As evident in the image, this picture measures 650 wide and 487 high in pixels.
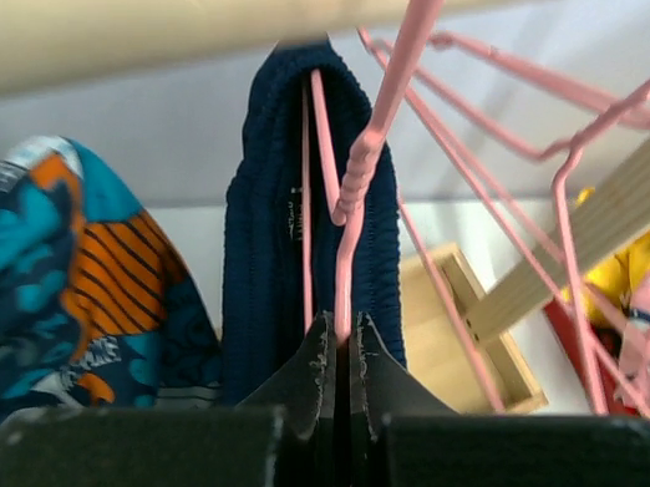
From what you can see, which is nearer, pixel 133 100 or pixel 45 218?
pixel 45 218

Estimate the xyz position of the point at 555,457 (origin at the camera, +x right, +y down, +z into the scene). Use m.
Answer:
(0.015, 0.014, 0.030)

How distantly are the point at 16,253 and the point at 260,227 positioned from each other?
5.05 inches

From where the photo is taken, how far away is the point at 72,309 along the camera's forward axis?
29.7cm

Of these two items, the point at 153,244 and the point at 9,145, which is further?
the point at 9,145

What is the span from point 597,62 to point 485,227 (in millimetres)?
283

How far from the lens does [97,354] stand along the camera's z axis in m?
0.34

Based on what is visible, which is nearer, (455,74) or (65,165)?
(65,165)

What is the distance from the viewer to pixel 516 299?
516 millimetres

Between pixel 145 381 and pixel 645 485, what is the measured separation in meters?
0.37

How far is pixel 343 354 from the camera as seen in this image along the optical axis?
0.11 meters

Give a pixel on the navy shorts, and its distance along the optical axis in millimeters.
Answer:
[278,236], 194 millimeters

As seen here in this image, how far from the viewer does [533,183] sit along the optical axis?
0.74 m

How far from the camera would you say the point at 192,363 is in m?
0.42

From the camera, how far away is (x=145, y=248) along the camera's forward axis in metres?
0.32

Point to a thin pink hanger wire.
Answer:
(359,172)

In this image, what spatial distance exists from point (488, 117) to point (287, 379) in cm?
57.4

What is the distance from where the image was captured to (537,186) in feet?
2.47

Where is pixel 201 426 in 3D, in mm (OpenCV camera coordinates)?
(-8, 12, 32)
